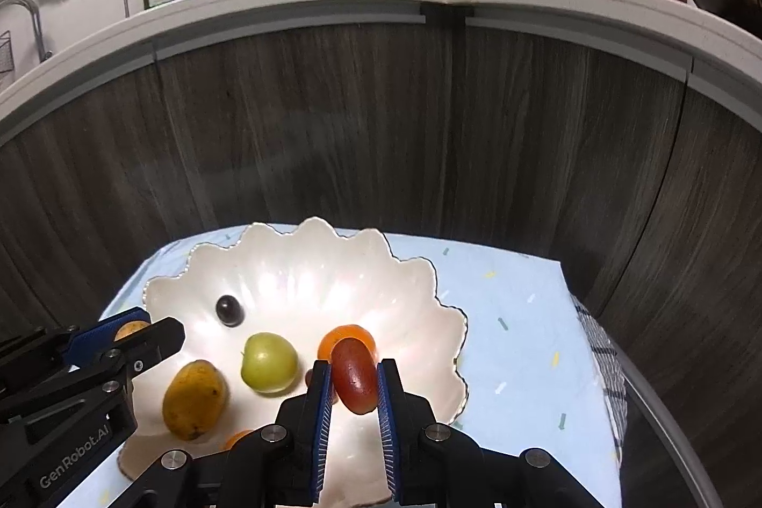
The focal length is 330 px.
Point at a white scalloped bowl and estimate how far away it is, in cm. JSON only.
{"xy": [304, 282], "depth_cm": 32.5}
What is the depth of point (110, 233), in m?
0.423
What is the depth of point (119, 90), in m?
0.303
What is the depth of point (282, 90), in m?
0.399
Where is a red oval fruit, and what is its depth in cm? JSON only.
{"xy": [352, 372], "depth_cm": 11.2}
